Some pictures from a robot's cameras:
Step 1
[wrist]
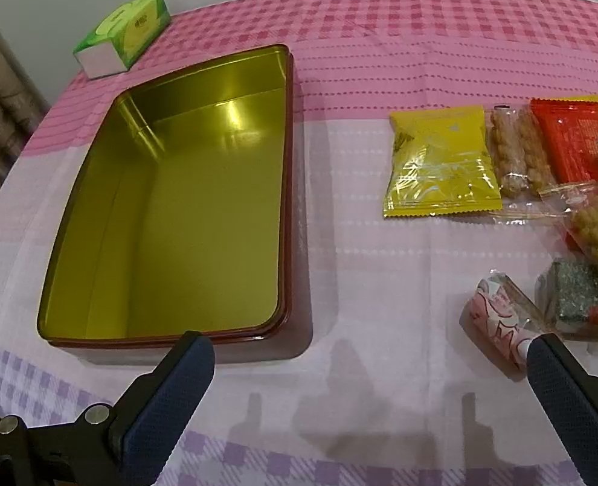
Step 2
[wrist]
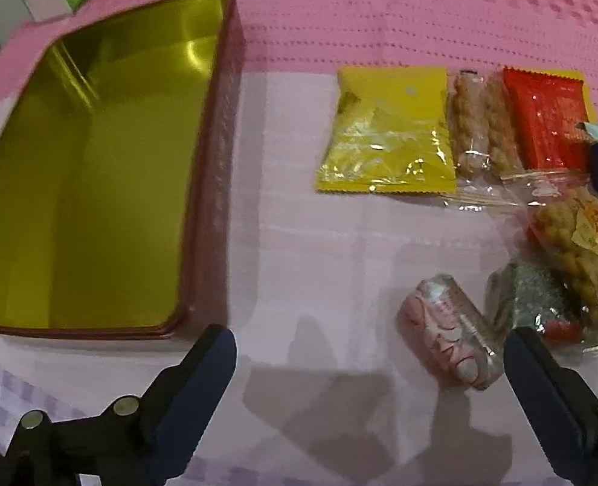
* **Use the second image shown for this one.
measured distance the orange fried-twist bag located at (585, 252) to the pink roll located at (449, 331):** 7 cm
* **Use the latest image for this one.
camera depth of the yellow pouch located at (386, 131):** 19 cm
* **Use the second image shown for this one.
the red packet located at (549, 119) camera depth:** 17 cm
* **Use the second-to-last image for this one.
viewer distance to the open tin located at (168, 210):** 28 cm
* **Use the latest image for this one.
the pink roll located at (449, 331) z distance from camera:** 14 cm
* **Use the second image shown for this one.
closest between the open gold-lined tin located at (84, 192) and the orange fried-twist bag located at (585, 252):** The orange fried-twist bag
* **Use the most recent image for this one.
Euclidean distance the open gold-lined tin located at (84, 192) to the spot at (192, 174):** 12 cm
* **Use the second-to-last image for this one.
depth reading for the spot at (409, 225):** 22 cm
